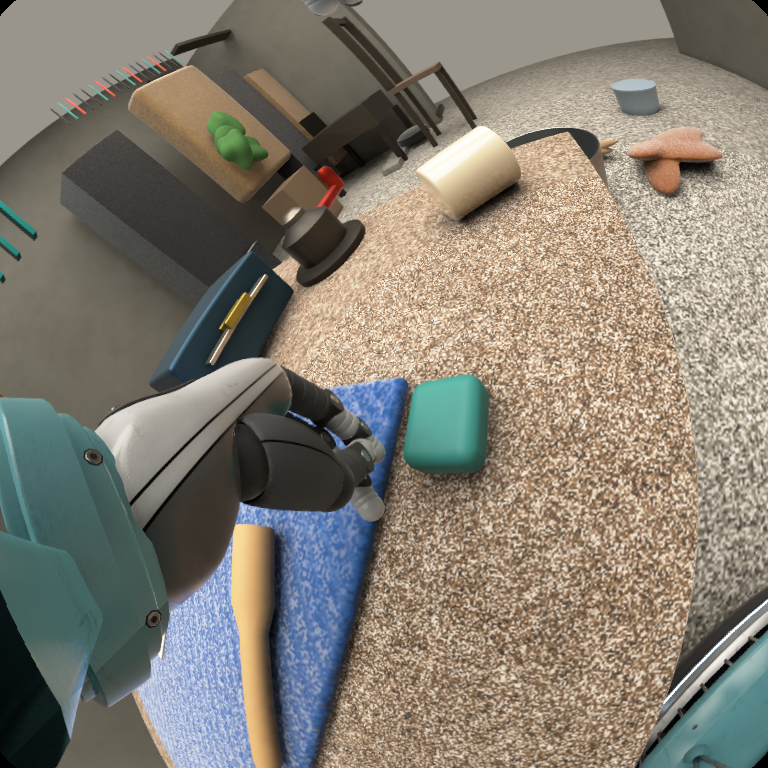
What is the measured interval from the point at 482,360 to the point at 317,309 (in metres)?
0.28

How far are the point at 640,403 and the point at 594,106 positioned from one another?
1.98 m

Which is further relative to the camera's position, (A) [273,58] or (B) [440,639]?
(A) [273,58]

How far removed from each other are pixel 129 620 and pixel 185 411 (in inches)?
1.90

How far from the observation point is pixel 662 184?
0.56 m

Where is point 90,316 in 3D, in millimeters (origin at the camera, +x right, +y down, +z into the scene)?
(-1982, -456, 1489)

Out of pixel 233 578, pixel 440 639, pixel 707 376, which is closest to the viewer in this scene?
pixel 440 639

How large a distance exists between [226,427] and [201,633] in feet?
1.15

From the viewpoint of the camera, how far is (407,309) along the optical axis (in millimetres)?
307

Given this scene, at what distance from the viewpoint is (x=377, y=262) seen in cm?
39.5

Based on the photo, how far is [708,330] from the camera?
1.347 ft

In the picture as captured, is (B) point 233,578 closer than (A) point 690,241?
Yes

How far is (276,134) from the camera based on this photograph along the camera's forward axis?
194.6cm

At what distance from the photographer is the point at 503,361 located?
0.21m

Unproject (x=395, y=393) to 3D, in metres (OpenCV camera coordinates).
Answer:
(0.009, 0.007, 0.242)

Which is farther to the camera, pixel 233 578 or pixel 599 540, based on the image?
pixel 233 578

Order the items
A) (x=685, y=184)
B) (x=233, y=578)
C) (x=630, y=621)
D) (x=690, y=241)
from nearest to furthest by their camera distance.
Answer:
1. (x=630, y=621)
2. (x=233, y=578)
3. (x=690, y=241)
4. (x=685, y=184)

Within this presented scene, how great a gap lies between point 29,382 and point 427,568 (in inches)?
95.94

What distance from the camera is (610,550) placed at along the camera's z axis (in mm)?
116

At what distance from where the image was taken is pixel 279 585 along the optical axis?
0.701 ft

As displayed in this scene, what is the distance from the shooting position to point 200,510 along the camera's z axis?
5.5 cm

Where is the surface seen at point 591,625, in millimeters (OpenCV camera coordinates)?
(101, 118, 101)

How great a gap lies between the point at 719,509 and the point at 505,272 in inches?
21.33
